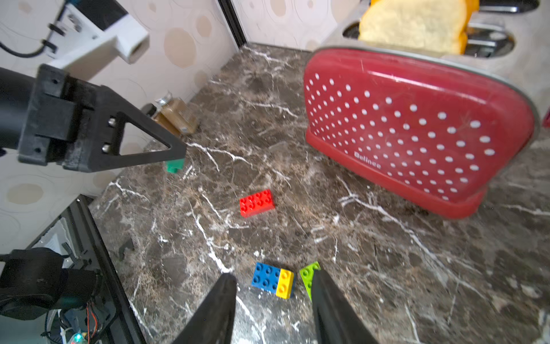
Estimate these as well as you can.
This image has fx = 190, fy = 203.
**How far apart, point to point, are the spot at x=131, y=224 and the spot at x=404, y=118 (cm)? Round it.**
In the real scene, the spot at x=131, y=224 and the spot at x=404, y=118 are separated by 57 cm, point to point.

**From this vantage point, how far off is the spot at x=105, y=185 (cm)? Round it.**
The camera sees the spot at x=105, y=185 at a depth of 60 cm.

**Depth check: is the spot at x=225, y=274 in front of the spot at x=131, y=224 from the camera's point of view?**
yes

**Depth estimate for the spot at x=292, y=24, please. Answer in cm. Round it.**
The distance between the lens and the spot at x=292, y=24 is 58 cm.

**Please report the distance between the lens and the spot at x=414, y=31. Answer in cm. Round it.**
Seen from the camera, the spot at x=414, y=31 lies at a depth of 20 cm.

